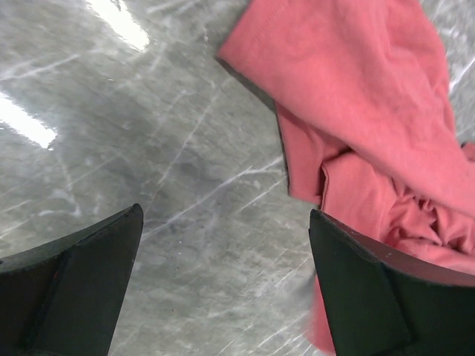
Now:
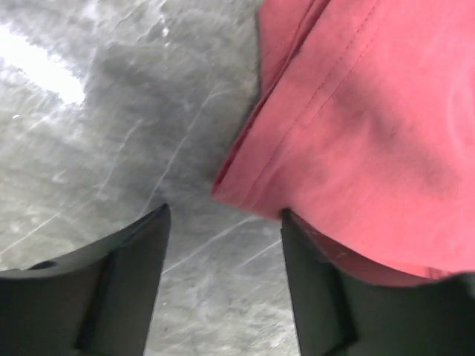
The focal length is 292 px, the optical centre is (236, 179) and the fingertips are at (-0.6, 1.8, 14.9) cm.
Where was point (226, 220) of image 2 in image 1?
[230, 171]
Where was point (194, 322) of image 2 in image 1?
[200, 264]
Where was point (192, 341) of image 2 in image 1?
[196, 283]
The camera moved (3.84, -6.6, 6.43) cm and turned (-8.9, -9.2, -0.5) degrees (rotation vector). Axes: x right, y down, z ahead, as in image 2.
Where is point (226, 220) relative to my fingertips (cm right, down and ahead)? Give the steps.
Match in image 1: (230, 171)
Lens distortion: small
Corrected for the turn = (230, 171) rotated by (8.9, 9.2, 0.5) degrees = (278, 125)
Disparity in y = 125 - 220 = -95 px
Pixels from centre = 125 - 179 = -54 px
Depth = (focal length * move down - pixels from centre * move ahead) / disparity = (292 * (-6.6) - (-54) * 6.43) / (-95) = (-1927.2 - (-347.22)) / (-95) = -1579.98 / (-95) = 16.6 cm
Right of the camera = (x - centre x) * depth / focal length = (226 - 236) * 16.6 / 292 = -0.6 cm
Down from the camera = (y - centre y) * depth / focal length = (220 - 179) * 16.6 / 292 = 2.3 cm
From the fingertips = (right, down, depth) - fingertips = (-0.6, 2.3, 16.6) - (-0.6, 1.8, 14.9) = (0.0, 0.5, 1.7) cm
Between the fingers? maybe
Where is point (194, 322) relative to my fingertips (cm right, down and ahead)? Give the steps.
Match in image 1: (200, 264)
Lens distortion: small
Corrected for the turn = (200, 264) rotated by (8.9, 9.2, 0.5) degrees = (247, 216)
Disparity in y = 216 - 322 = -106 px
Pixels from centre = 216 - 179 = 37 px
Depth = (focal length * move down - pixels from centre * move ahead) / disparity = (292 * (-6.6) - 37 * 6.43) / (-106) = (-1927.2 - 237.91) / (-106) = -2165.11 / (-106) = 20.4 cm
Right of the camera: about -3.0 cm
Down from the camera: about 10.2 cm
From the fingertips = (right, down, depth) - fingertips = (-3.0, 10.2, 20.4) - (-0.6, 1.8, 14.9) = (-2.4, 8.4, 5.5) cm
Between the fingers? no
